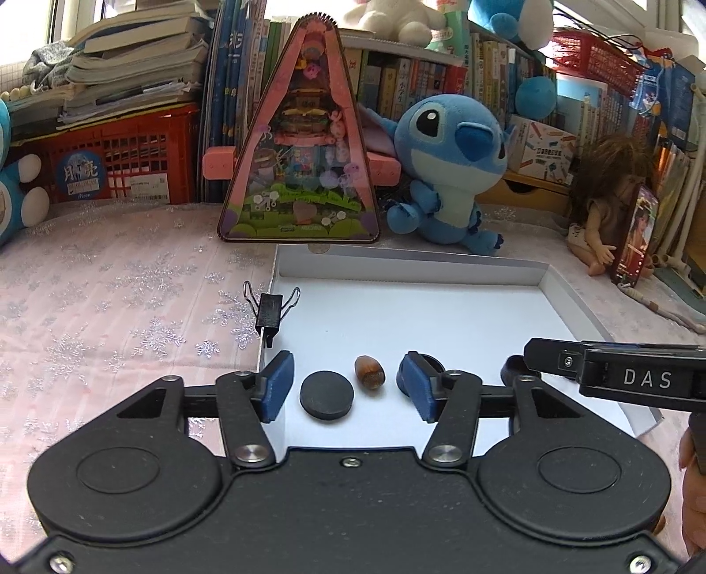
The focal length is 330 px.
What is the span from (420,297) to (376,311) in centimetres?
5.1

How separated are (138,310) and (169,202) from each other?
21.9cm

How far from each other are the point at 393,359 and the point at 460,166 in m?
0.23

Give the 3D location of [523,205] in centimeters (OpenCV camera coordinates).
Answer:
(29.0, -12.2, 49.0)

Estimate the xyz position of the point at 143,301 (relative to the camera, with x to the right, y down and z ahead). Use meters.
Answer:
(-0.177, 0.020, 0.241)

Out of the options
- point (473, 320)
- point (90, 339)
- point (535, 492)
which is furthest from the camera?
point (473, 320)

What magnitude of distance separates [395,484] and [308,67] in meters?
0.32

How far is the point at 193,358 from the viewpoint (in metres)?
0.21

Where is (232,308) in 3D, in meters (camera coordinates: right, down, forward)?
(-0.096, 0.025, 0.255)

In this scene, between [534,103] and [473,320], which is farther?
[534,103]

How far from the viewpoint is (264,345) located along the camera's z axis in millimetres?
195

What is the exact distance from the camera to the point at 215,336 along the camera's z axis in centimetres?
22.7

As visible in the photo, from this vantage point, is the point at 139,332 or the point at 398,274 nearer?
the point at 139,332

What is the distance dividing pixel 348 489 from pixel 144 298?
0.27m

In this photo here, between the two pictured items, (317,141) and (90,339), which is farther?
(317,141)

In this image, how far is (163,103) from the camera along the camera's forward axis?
12.10 inches

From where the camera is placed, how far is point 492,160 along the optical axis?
33.8 cm

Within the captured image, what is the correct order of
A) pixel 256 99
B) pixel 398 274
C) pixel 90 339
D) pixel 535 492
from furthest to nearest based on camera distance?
1. pixel 256 99
2. pixel 398 274
3. pixel 90 339
4. pixel 535 492

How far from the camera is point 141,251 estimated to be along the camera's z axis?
299mm

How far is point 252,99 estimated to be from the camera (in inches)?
14.17

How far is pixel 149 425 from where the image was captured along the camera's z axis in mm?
61

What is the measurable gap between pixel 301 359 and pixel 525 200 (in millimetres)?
461

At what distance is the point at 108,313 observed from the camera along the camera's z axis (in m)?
0.22
